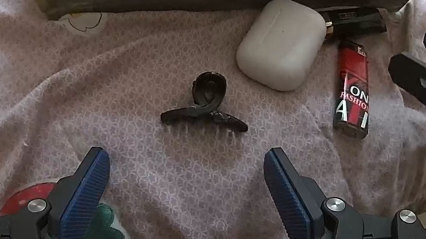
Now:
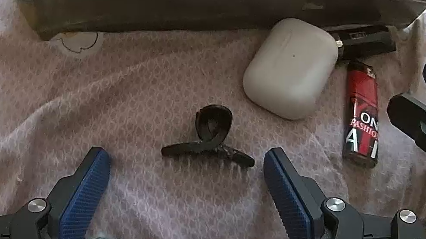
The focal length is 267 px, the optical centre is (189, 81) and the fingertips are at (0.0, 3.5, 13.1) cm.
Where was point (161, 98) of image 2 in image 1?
[160, 71]
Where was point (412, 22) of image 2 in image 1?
[403, 6]
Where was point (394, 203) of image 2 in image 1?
[388, 176]
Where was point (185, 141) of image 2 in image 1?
[182, 107]
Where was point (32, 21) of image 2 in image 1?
[41, 3]
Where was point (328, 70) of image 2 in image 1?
[318, 44]
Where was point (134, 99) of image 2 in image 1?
[135, 72]
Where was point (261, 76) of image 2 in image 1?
[253, 51]
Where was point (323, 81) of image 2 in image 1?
[313, 55]
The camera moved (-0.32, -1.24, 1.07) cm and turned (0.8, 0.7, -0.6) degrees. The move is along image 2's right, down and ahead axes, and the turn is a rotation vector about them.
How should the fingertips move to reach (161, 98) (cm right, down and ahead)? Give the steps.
Same point in image 1: (160, 71)
Lens distortion: small
With the camera's turn undone = (160, 71) rotated by (-0.8, -0.7, 0.6) degrees = (157, 74)
Shift in y = 74 - 98 = -24 px
Pixels from centre = 74 - 81 = -7 px
Depth = (focal length * move down - pixels from centre * move ahead) / shift = (267 * (-1.24) - (-7) * 1.07) / (-24) = (-331.08 - (-7.49)) / (-24) = -323.59 / (-24) = 13.5 cm
Right of the camera = (x - centre x) * depth / focal length = (161 - 189) * 13.5 / 267 = -1.4 cm
Down from the camera = (y - centre y) * depth / focal length = (98 - 81) * 13.5 / 267 = 0.9 cm
From the fingertips = (right, down, depth) - fingertips = (-1.4, 0.9, 13.5) - (0.0, 3.5, 13.1) = (-1.4, -2.6, 0.4) cm
Would closing now pinch that exact spot? no
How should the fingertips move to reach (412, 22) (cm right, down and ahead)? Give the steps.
Same point in image 1: (403, 6)
Lens distortion: too large to triangulate
Estimated depth ≈ 17.5 cm
Right of the camera ≈ 20.4 cm
Down from the camera ≈ -5.4 cm
From the fingertips = (right, down, depth) - fingertips = (20.4, -5.4, 17.5) - (0.0, 3.5, 13.1) = (20.4, -8.9, 4.4) cm
Would closing now pinch that exact spot? no
